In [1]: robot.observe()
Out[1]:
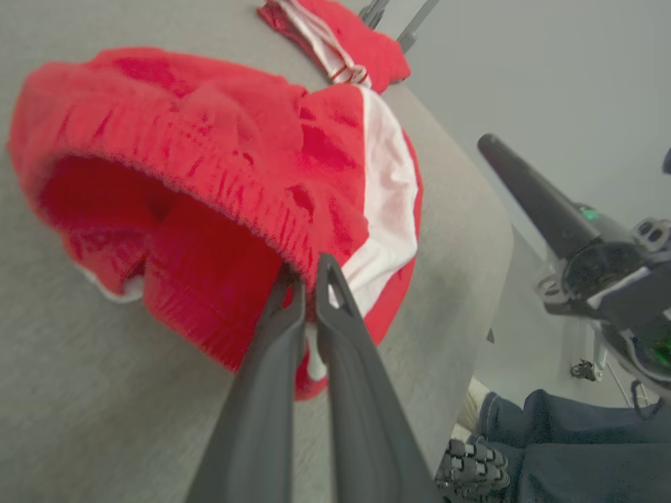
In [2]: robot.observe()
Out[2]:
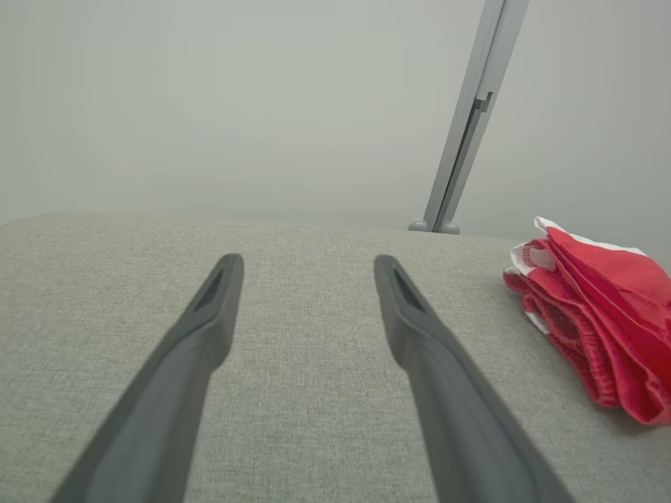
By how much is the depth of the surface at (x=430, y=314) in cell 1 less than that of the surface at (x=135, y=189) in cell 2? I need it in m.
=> 0.377
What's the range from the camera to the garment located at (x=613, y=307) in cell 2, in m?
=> 0.234
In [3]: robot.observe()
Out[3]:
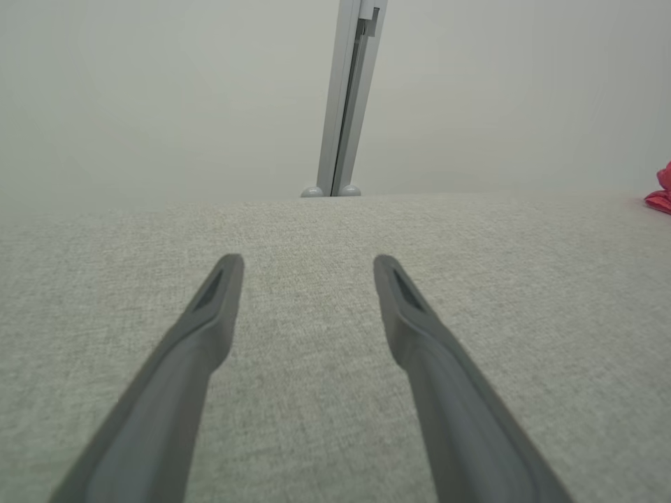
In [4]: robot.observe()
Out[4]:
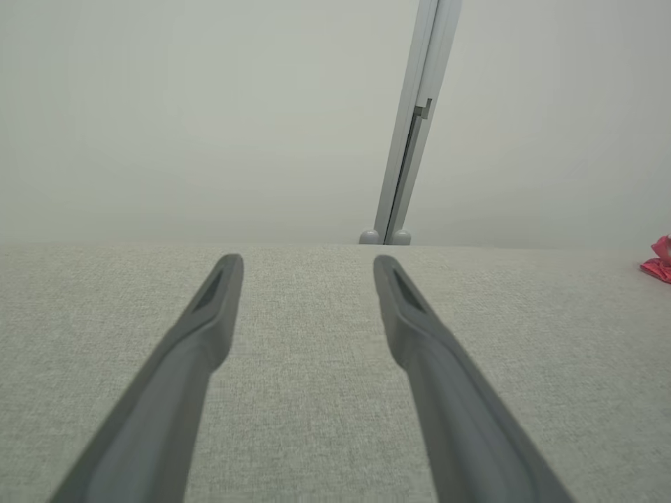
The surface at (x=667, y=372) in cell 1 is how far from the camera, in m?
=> 0.188
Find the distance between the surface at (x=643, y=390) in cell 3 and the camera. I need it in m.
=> 0.132
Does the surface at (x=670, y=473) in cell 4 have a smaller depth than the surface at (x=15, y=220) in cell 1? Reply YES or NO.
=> NO
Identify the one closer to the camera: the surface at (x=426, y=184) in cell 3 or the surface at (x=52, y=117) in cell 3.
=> surface at (x=52, y=117) in cell 3
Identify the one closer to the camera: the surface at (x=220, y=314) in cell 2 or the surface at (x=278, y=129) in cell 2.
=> surface at (x=220, y=314) in cell 2
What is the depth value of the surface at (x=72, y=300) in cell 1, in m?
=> 0.150
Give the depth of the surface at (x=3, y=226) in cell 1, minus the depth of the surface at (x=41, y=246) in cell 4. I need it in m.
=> -0.198
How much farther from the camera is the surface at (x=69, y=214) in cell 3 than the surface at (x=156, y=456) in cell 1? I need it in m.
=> 0.061
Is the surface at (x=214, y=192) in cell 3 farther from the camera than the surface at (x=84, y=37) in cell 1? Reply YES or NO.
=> YES
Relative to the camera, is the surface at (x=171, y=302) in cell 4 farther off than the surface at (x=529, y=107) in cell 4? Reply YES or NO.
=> NO
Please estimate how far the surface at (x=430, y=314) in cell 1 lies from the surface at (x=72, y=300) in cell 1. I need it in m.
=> 0.256
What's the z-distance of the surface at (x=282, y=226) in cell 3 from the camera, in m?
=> 0.216
